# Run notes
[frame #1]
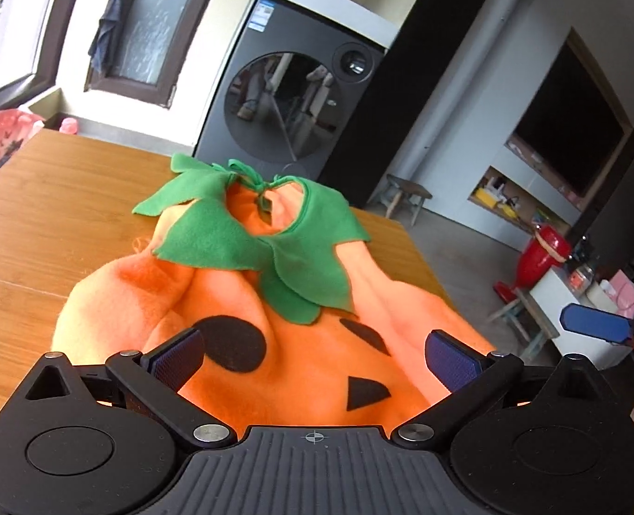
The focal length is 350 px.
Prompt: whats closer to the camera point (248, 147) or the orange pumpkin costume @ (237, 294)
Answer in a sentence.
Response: The orange pumpkin costume @ (237, 294) is the nearer one.

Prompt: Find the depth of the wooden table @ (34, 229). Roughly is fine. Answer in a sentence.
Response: I'd estimate 0.2 m.

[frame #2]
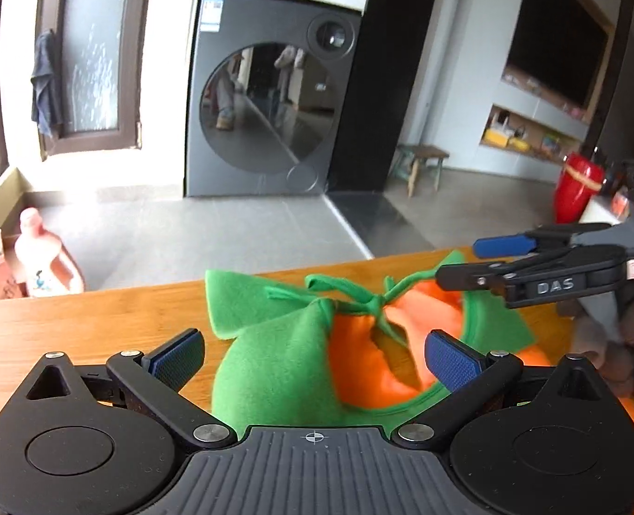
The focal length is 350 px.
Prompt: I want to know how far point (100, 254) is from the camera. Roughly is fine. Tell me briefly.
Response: 1.0 m, roughly.

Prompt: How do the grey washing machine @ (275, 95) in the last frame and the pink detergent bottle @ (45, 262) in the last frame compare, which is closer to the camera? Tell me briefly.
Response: Going with the pink detergent bottle.

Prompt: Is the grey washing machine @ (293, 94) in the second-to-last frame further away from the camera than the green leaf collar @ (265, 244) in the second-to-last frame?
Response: Yes

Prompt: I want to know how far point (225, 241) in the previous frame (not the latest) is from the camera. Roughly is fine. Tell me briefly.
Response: 0.3 m or so.

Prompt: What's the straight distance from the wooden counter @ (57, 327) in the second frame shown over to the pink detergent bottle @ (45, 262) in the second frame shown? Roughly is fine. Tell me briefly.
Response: About 0.7 m.

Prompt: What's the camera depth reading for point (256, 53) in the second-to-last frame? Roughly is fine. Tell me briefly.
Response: Somewhere near 1.3 m.

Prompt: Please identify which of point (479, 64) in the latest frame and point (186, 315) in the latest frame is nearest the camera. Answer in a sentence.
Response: Point (186, 315) in the latest frame sits closer.

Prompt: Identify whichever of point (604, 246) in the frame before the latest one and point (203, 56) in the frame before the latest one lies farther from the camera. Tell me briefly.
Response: point (604, 246) in the frame before the latest one

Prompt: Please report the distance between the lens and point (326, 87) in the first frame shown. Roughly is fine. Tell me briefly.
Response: Maybe 1.4 m.

